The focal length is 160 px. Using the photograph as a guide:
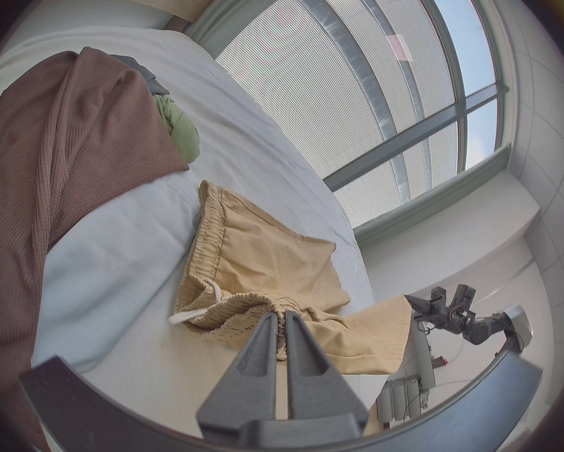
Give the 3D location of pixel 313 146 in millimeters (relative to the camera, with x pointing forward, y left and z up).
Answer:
(1272, -264, 658)

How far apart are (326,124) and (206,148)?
1166 mm

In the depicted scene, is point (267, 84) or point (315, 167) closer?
point (267, 84)

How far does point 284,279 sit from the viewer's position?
264 millimetres

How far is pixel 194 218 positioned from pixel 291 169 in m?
0.57

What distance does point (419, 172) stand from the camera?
4.394ft

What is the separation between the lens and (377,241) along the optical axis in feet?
6.29

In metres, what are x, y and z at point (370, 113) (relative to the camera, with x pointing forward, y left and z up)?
(1.053, -0.707, 0.890)

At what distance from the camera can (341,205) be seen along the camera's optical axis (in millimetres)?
1630

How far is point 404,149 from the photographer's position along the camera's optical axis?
1137 mm

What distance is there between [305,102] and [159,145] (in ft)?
3.91

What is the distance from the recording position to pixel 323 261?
411 millimetres

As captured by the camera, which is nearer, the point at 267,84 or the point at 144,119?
the point at 144,119

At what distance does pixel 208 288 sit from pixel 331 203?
1104 mm

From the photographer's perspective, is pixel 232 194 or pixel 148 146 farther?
pixel 232 194

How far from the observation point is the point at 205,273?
0.15 metres

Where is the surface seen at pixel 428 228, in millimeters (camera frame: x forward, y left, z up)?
(1604, -1804, -28)

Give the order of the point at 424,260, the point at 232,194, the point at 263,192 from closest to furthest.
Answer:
the point at 232,194, the point at 263,192, the point at 424,260

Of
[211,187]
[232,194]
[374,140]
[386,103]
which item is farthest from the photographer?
[374,140]

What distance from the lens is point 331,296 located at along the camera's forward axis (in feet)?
1.19

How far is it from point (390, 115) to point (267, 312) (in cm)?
164.4

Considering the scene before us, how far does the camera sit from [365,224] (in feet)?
5.83

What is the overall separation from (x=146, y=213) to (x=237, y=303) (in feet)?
0.39
